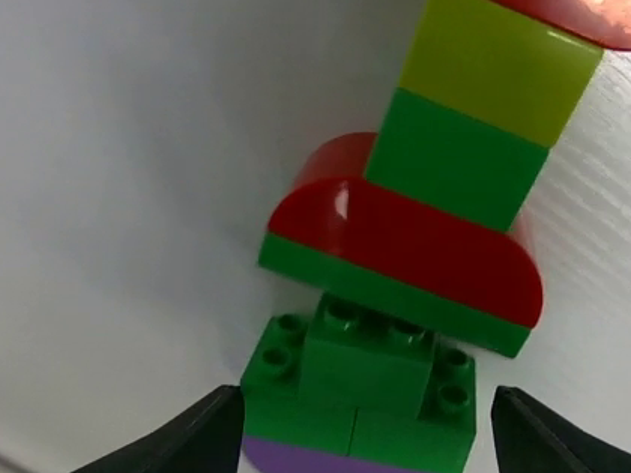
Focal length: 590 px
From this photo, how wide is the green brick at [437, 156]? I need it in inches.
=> Around 0.7in.
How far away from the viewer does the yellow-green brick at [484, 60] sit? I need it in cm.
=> Around 10.3cm.
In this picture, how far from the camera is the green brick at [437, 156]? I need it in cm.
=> Around 11.3cm.
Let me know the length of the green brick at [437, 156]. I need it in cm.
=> Around 3.0cm.
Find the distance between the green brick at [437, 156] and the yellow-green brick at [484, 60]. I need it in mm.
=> Around 19mm.
